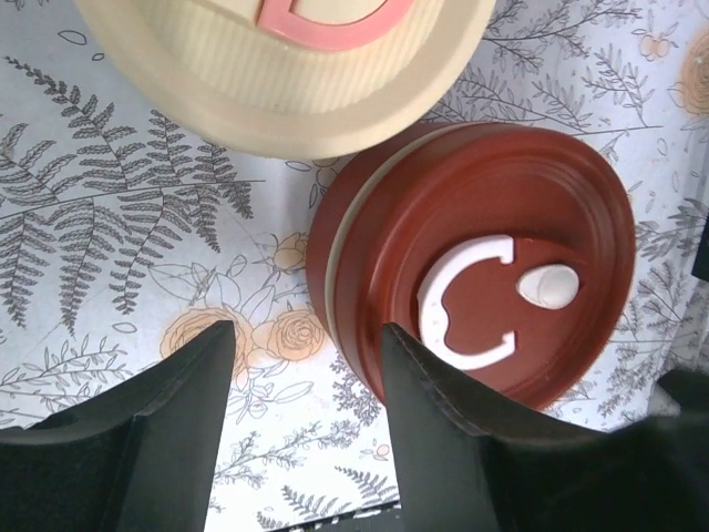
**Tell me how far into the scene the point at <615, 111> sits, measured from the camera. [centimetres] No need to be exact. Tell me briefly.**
Looking through the camera, the point at <615, 111> is about 25 cm away.

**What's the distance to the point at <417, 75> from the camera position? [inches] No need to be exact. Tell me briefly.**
The point at <417, 75> is at a depth of 5 in.

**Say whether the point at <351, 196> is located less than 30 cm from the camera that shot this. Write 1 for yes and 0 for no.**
1

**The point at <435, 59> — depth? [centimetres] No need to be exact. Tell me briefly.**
The point at <435, 59> has a depth from the camera of 14 cm.

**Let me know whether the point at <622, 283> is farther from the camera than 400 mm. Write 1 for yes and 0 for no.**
0

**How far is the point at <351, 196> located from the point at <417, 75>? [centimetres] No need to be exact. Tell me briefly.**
The 3D distance between the point at <351, 196> and the point at <417, 75> comes to 5 cm.

